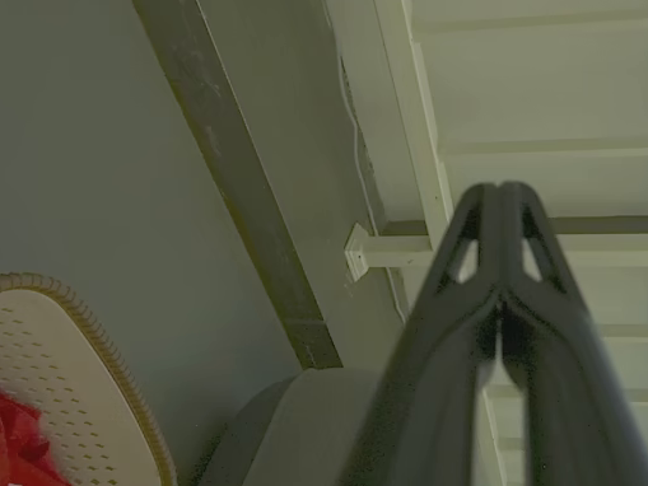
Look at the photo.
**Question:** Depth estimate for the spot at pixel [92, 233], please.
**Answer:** 0.671 meters

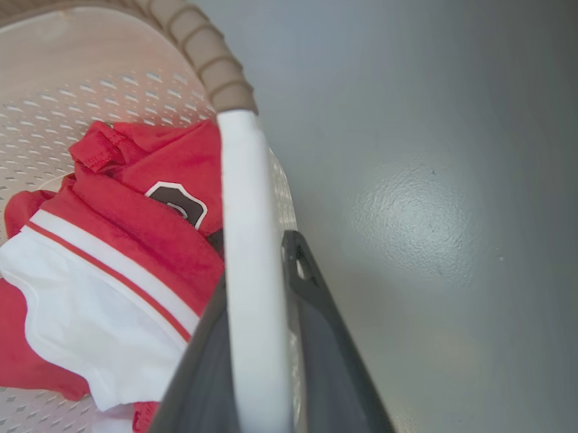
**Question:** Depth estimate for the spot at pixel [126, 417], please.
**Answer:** 0.177 meters

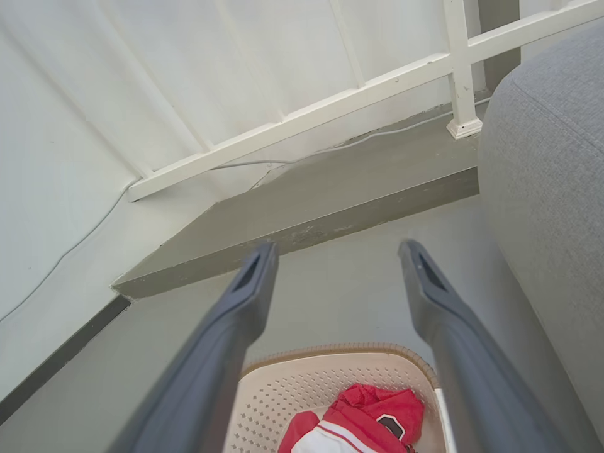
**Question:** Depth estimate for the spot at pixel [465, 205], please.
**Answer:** 0.612 meters

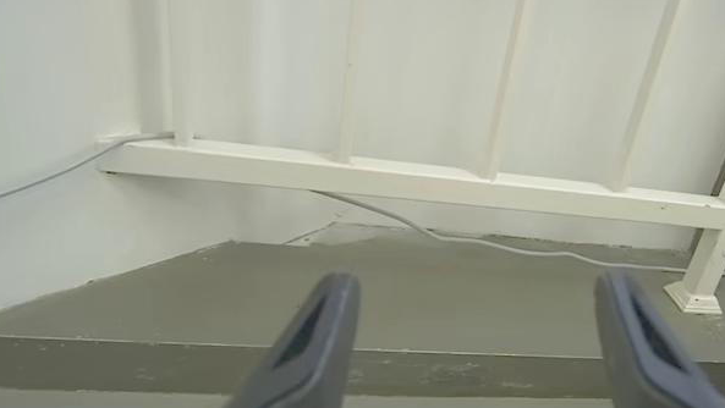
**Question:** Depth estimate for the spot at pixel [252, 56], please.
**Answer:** 0.841 meters

